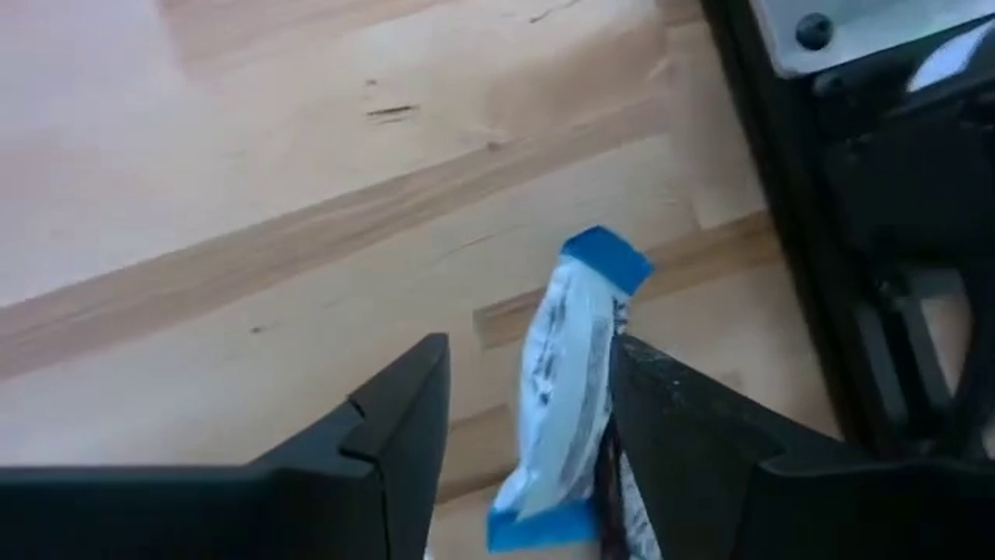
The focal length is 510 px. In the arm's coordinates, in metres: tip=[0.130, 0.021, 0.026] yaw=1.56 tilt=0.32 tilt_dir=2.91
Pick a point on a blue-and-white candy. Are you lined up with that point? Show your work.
Blue-and-white candy: pixel (568, 388)
Where the gripper would land: (526, 341)
Error right in the picture ~ 0.010 m
Error up in the picture ~ -0.011 m
Picture right, in the arm's axes = (cos(yaw), sin(yaw)) = (cos(1.56), sin(1.56)) = (0.011, 1.000)
Picture up, in the arm's axes = (-sin(yaw), cos(yaw)) = (-1.000, 0.011)
Move = error right * picture right + error up * picture up = 0.010 * (0.011, 1.000) + (-0.011) * (-1.000, 0.011) = (0.011, 0.010) m
New position = tip + move = (0.130, 0.021) + (0.011, 0.010) = (0.141, 0.031) m
Length of the move = sqrt(0.011**2 + 0.010**2) = 0.015 m
Lined up (within 0.02 m)? 0.015 < 0.02, so yes
